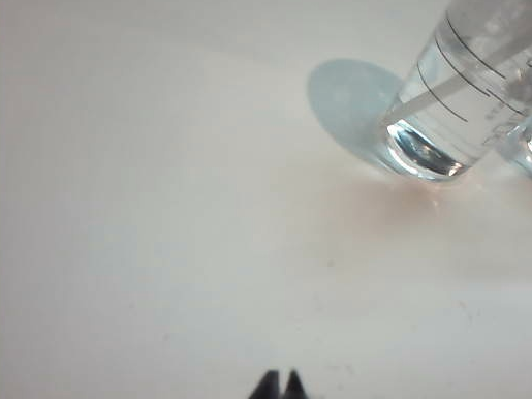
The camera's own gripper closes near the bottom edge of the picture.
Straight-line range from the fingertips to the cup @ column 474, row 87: 0.198 metres.
